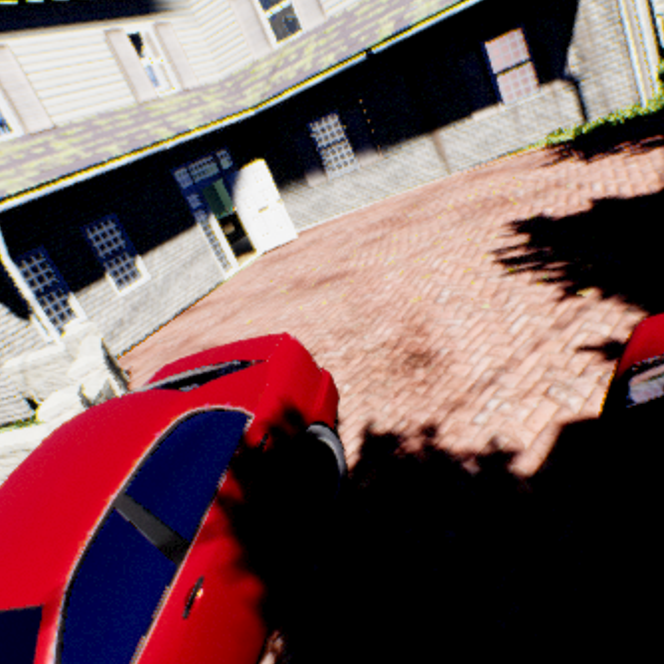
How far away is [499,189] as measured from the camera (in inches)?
451

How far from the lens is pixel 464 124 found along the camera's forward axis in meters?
15.8

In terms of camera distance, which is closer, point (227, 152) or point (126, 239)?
point (126, 239)

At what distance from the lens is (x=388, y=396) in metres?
5.90

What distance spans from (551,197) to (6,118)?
1012 centimetres

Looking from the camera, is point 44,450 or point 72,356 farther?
point 72,356

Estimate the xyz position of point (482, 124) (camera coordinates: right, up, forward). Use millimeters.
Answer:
(3665, 4985, 15641)

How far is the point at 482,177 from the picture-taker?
45.3ft

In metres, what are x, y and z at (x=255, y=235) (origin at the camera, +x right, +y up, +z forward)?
(-2.07, 2.59, 17.75)

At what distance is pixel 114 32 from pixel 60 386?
28.5 ft

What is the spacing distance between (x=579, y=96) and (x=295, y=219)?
27.5 ft

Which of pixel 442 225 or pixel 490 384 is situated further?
pixel 442 225

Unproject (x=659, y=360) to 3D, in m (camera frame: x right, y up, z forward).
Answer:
(1.50, -0.14, 2.86)

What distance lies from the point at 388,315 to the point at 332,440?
289cm

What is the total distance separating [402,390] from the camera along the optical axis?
5882mm

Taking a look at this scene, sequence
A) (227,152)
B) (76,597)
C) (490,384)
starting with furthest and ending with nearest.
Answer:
(227,152)
(490,384)
(76,597)

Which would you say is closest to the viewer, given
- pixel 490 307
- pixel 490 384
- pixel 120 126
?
pixel 490 384

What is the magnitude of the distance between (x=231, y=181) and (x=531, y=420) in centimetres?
1396

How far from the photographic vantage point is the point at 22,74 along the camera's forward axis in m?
12.8

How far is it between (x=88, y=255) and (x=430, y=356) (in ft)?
31.0

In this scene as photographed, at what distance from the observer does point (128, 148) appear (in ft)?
43.4

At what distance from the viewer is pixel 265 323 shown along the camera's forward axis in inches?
380

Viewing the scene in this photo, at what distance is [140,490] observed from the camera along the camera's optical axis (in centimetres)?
367
